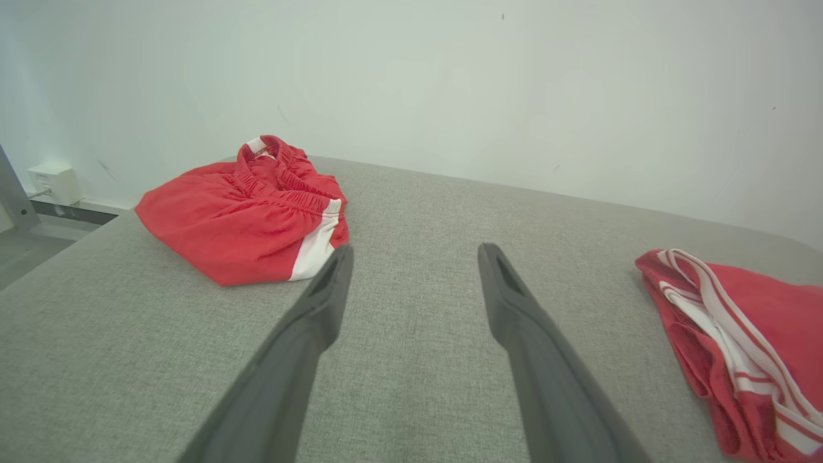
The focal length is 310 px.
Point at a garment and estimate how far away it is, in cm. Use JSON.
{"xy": [247, 214], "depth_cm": 23.8}
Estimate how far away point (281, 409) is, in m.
0.06
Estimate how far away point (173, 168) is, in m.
0.70
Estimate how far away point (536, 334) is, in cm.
7.3
